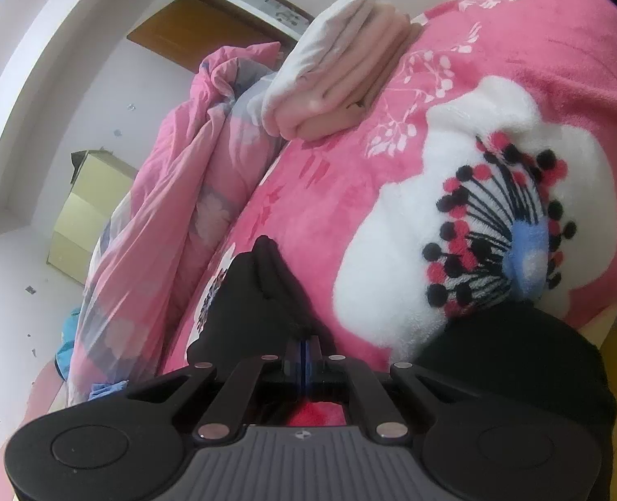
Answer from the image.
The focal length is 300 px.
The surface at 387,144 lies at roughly 0.247 meters from the camera.
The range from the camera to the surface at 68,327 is 0.907 meters.
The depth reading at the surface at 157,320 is 0.743 meters.
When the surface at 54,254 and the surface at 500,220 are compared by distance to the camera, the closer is the surface at 500,220.
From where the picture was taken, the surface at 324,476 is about 0.044 meters away.
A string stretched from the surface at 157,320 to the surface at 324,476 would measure 0.826 meters.
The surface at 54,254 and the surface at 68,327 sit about 1.653 meters from each other.
